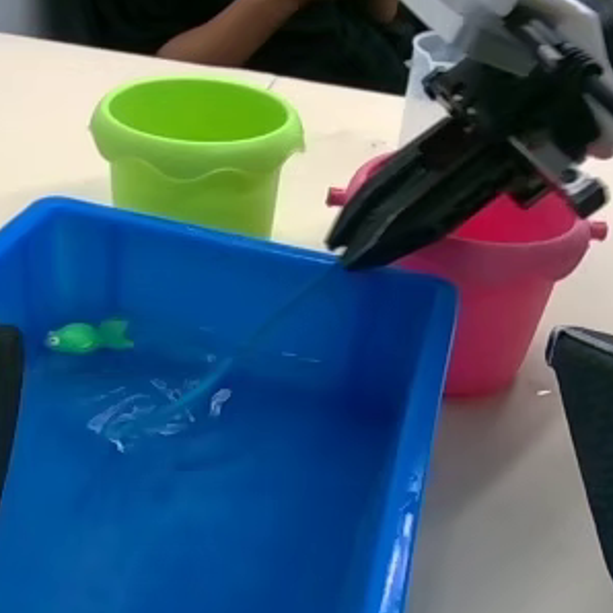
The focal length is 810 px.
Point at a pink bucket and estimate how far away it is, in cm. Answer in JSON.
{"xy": [523, 260], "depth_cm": 27.0}
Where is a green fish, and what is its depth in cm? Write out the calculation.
Location: (81, 338)
Endpoints: (46, 342), (125, 334)
Size in the image = sqrt((125 - 46)^2 + (342 - 334)^2) = 79 px
Physical size: about 3.6 cm
Distance from the camera = focal length * physical size / size in the image = 810 * 3.6 / 79 = 36.9 cm
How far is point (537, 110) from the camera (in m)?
0.267
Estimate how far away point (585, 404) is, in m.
0.094
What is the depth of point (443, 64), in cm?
42.9
